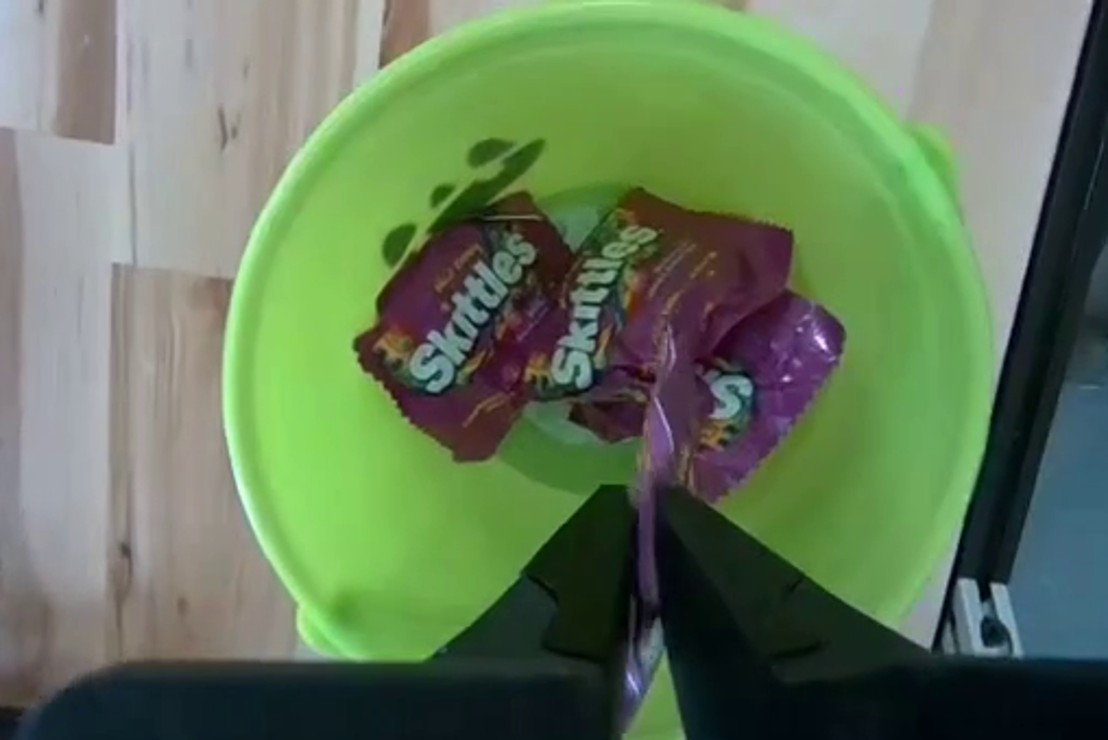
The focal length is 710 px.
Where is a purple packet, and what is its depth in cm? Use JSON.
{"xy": [465, 302], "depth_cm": 20.3}
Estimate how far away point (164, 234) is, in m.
0.243
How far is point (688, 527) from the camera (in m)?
0.089
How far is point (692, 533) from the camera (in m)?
0.086
